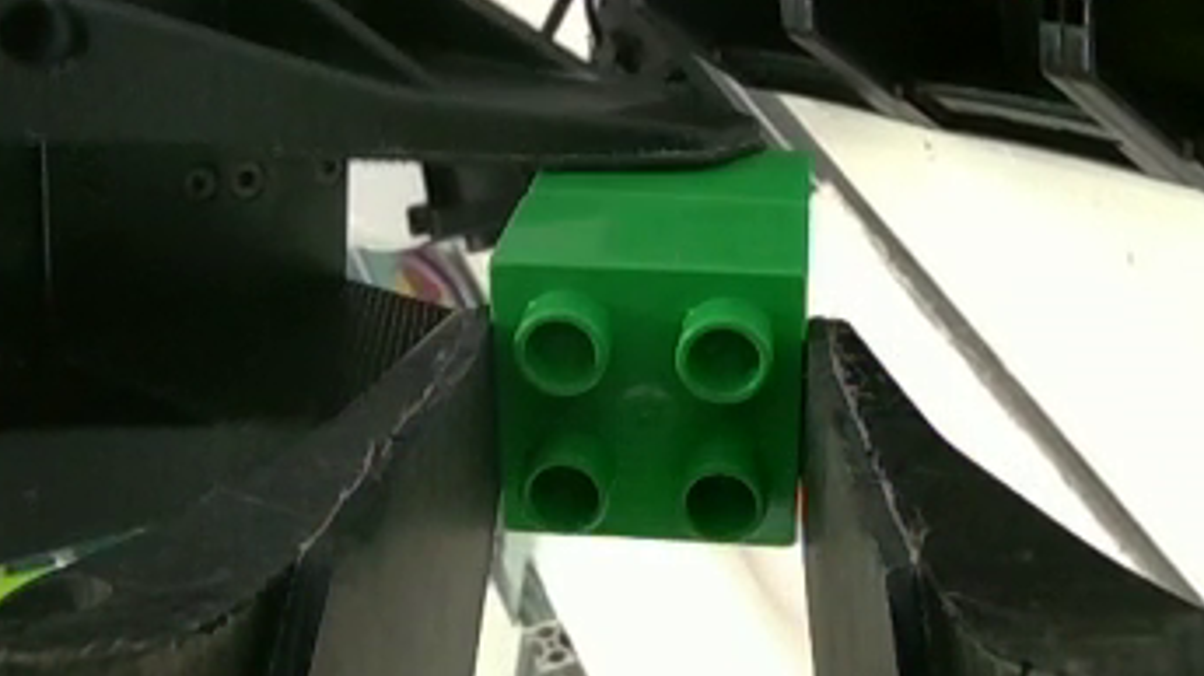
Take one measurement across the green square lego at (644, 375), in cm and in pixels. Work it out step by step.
Real span: about 4.2 cm
Edge pixels: (638, 536), (653, 172)
Span in the image = sqrt((653 - 638)^2 + (536 - 172)^2) = 364 px
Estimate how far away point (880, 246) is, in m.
0.557
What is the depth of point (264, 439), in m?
0.175
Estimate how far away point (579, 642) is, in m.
0.971
